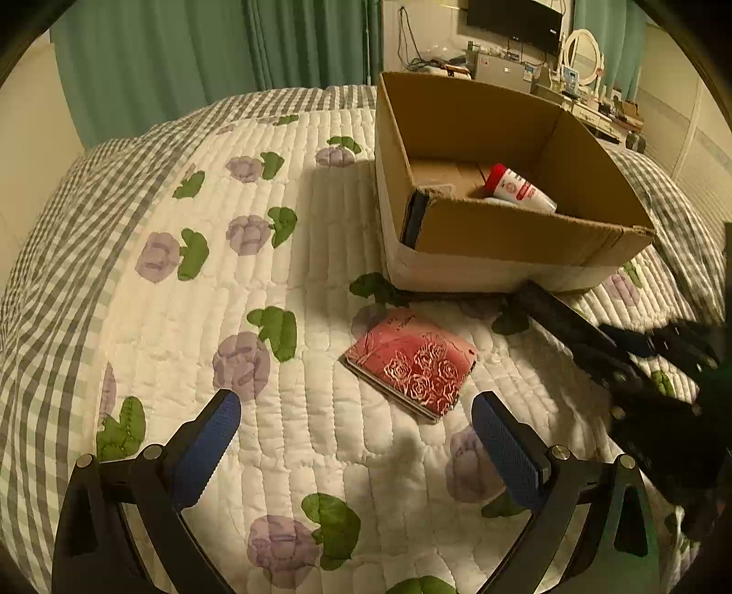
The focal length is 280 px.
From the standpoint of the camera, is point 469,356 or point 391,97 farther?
point 391,97

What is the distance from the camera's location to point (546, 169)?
258mm

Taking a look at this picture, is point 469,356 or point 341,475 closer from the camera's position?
point 341,475

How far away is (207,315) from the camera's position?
177 mm

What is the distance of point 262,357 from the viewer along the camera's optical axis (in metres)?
0.162

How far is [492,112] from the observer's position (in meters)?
0.214

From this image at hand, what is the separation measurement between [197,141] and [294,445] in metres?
0.373

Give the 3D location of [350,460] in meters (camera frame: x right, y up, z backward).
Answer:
(-0.003, -0.079, -0.137)

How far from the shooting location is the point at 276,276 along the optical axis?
0.205m

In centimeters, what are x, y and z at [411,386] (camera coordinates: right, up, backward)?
(3.1, -4.1, -14.9)

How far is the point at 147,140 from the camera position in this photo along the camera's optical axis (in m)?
0.346

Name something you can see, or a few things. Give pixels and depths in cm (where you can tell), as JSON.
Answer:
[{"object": "TV", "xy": [514, 18]}, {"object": "red cap", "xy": [496, 176], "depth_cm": 23.5}]

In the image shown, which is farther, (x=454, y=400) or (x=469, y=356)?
(x=469, y=356)

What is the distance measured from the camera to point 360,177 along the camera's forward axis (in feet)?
0.880

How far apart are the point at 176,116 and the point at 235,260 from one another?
1229 mm

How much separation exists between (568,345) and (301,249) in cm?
22.2

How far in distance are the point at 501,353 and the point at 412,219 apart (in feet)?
0.396

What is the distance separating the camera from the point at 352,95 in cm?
38.6
